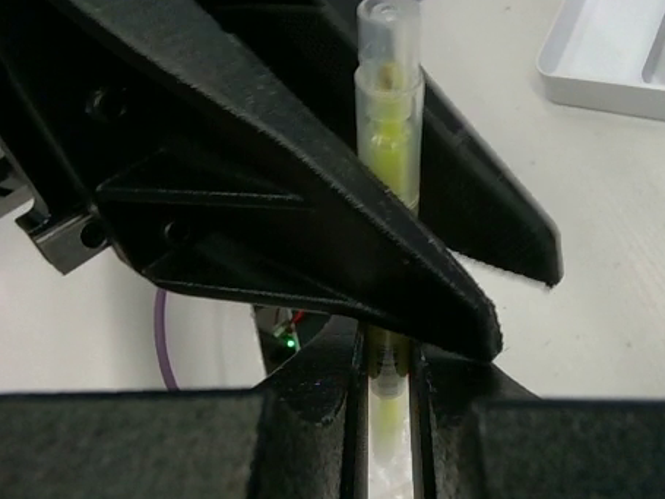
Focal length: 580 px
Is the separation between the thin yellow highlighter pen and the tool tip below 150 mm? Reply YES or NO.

YES

